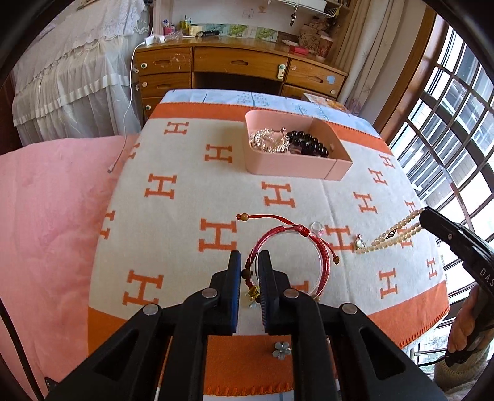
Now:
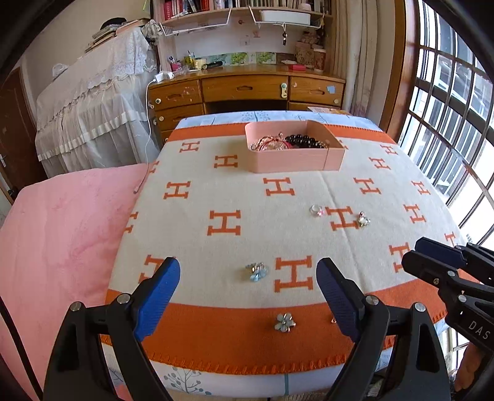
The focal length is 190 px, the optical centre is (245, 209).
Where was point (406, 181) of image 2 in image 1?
[400, 200]
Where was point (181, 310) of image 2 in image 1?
hidden
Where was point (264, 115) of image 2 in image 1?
[262, 99]
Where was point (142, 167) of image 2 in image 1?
[119, 140]
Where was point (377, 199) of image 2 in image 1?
[373, 218]
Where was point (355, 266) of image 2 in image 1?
[347, 293]
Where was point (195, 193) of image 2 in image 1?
[183, 193]
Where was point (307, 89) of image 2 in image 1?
[306, 75]
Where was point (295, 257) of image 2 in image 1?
[293, 282]
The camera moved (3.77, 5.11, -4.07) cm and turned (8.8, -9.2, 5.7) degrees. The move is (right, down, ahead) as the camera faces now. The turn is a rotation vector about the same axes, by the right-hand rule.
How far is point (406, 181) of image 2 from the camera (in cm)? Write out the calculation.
In image 1: (400, 200)
Lens distortion: too large to triangulate
Depth by eye ≈ 30.9 cm
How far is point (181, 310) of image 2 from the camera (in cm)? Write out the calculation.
In image 1: hidden, so can't triangulate
Depth by eye ≈ 18.7 cm
